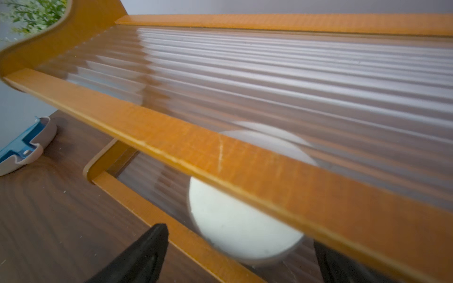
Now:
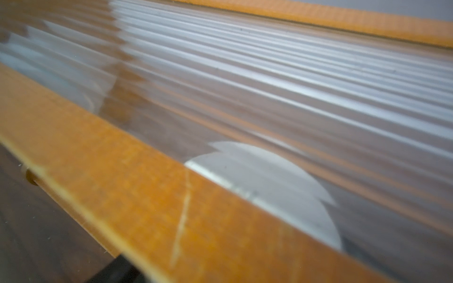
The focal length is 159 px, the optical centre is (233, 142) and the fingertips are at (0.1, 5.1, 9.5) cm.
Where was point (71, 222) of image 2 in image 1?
[111, 238]
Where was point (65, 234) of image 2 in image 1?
[107, 249]
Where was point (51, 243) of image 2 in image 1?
[97, 258]
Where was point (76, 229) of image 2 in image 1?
[115, 244]
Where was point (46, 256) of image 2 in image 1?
[95, 270]
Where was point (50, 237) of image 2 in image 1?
[96, 253]
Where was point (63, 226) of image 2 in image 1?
[105, 243]
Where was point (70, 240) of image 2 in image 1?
[112, 255]
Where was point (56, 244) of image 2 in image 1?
[102, 259]
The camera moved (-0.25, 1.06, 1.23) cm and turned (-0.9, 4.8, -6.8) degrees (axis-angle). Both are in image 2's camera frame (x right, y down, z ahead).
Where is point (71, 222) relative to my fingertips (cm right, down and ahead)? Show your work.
Match in image 1: (111, 238)
Lens distortion: small
Without the rotation = (111, 238) rotated by (0.9, -4.8, 6.8) degrees = (78, 225)
Parallax in x = 78 - 71 = 7 px, too small to triangulate
Depth ≈ 18.7 cm
Right of the camera ≈ -19.2 cm
Down from the camera ≈ 8.8 cm
Offset = (right, down, depth) - fingertips = (-19.2, 8.8, 18.7) - (0.1, 5.1, 9.5) = (-19.3, 3.7, 9.2) cm
Between the fingers? no
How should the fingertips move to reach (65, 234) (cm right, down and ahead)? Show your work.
Match in image 1: (107, 249)
Lens distortion: small
Without the rotation = (107, 249) rotated by (0.9, -4.8, 6.8) degrees = (72, 236)
Parallax in x = 72 - 65 = 7 px, too small to triangulate
Depth ≈ 18.0 cm
Right of the camera ≈ -19.2 cm
Down from the camera ≈ 9.7 cm
Offset = (right, down, depth) - fingertips = (-19.2, 9.7, 18.0) - (0.1, 5.1, 9.5) = (-19.3, 4.6, 8.5) cm
Between the fingers? no
